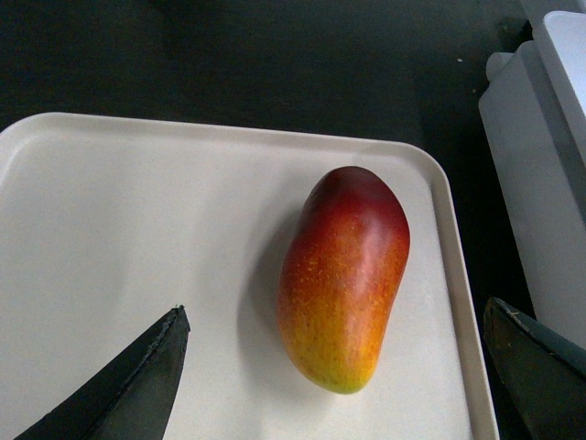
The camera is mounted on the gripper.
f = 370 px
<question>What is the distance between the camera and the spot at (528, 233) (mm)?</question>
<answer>223</answer>
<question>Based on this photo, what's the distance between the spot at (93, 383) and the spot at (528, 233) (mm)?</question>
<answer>236</answer>
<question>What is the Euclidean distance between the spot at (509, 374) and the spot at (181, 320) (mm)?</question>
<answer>83</answer>
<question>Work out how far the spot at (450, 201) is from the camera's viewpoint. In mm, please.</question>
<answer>247</answer>
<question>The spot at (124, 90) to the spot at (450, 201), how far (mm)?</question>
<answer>251</answer>
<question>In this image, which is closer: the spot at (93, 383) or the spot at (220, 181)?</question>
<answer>spot at (93, 383)</answer>
